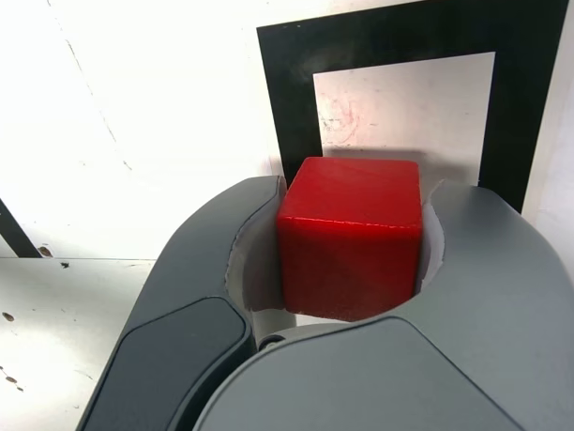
> What depth does the camera see the red cube located at (349, 234) at?
~4.0 in
> Checking: how far is the spot at pixel (57, 253) from my camera right now?
~8.9 in
> Check which of the spot at pixel (398, 150) and the spot at pixel (357, 38) is farther from the camera.
the spot at pixel (398, 150)
> which one closer to camera, the spot at pixel (541, 14) or the spot at pixel (76, 26)?
the spot at pixel (541, 14)
> What's the z-distance of the spot at pixel (357, 257) from the camera?
~4.1 in
> Find the depth of the spot at pixel (45, 242).
~8.8 in
